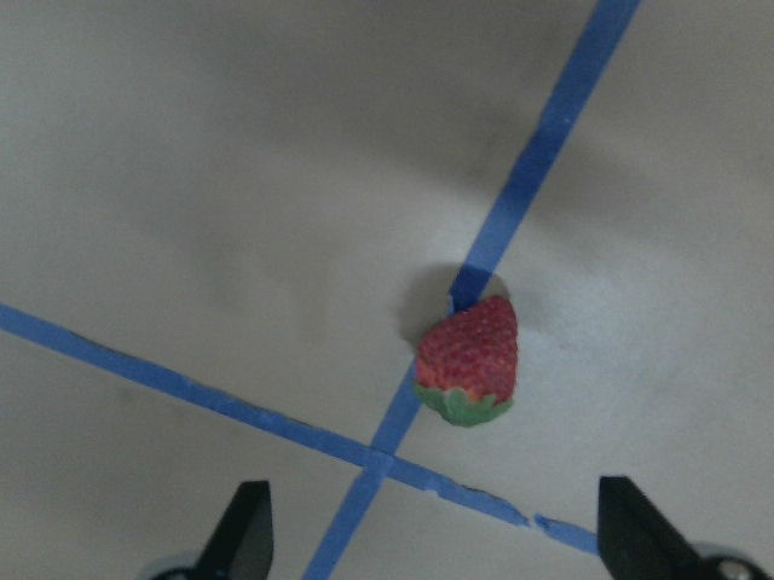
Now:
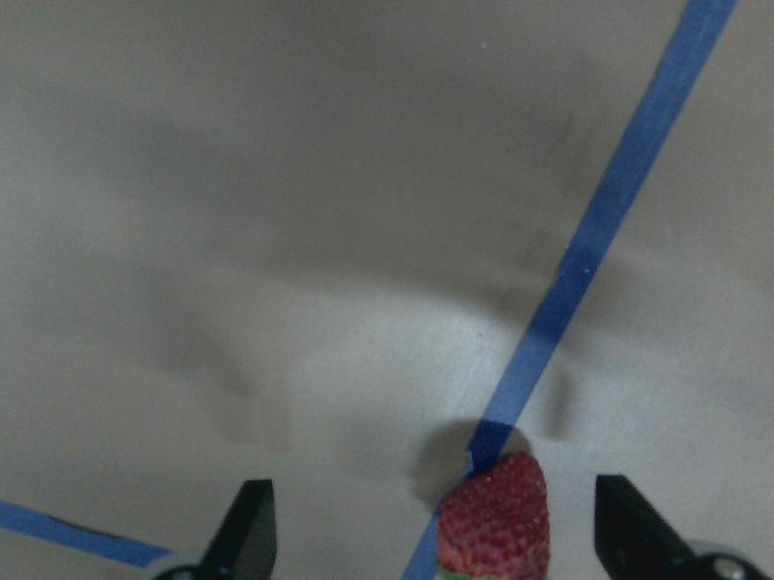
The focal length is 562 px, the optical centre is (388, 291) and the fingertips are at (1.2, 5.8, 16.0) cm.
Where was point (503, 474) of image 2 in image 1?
[478, 309]
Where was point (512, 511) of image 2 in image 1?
[482, 335]
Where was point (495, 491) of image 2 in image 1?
[469, 320]
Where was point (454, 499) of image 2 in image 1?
[432, 330]
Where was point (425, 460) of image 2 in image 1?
[409, 301]
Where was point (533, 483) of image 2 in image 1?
[505, 318]
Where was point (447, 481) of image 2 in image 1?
[429, 322]
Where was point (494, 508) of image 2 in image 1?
[466, 332]
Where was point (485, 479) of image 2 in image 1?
[462, 313]
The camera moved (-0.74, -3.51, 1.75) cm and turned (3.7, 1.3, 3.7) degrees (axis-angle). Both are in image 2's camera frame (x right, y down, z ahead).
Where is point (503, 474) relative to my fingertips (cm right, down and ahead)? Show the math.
In image 1: (478, 309)
Lens distortion: small
With the camera's turn undone = (478, 309) rotated by (-3.7, -1.3, -3.7) degrees = (467, 340)
Parallax in y = 340 − 474 = -134 px
Pixels from centre = 340 − 291 = 49 px
Depth = (focal length × move down − pixels from centre × move ahead) ÷ parallax = (562 × (-3.51) − 49 × 1.75) ÷ (-134) = (-1972.62 − 85.75) ÷ (-134) = -2058.37 ÷ (-134) = 15.4 cm
Right of the camera = (x − centre x) × depth ÷ focal length = (503 − 388) × 15.4 ÷ 562 = 3.2 cm
Down from the camera = (y − centre y) × depth ÷ focal length = (474 − 291) × 15.4 ÷ 562 = 5.0 cm
From the fingertips = (right, down, depth) − fingertips = (3.2, 5.0, 15.4) − (1.2, 5.8, 16.0) = (2.0, -0.8, -0.6) cm
Between the fingers? yes
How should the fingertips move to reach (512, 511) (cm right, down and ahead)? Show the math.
In image 1: (482, 335)
Lens distortion: small
With the camera's turn undone = (482, 335) rotated by (-3.7, -1.3, -3.7) degrees = (473, 366)
Parallax in y = 366 − 511 = -145 px
Pixels from centre = 366 − 291 = 75 px
Depth = (focal length × move down − pixels from centre × move ahead) ÷ parallax = (562 × (-3.51) − 75 × 1.75) ÷ (-145) = (-1972.62 − 131.25) ÷ (-145) = -2103.87 ÷ (-145) = 14.5 cm
Right of the camera = (x − centre x) × depth ÷ focal length = (512 − 388) × 14.5 ÷ 562 = 3.2 cm
Down from the camera = (y − centre y) × depth ÷ focal length = (511 − 291) × 14.5 ÷ 562 = 5.7 cm
From the fingertips = (right, down, depth) − fingertips = (3.2, 5.7, 14.5) − (1.2, 5.8, 16.0) = (2.0, -0.1, -1.5) cm
Between the fingers? yes
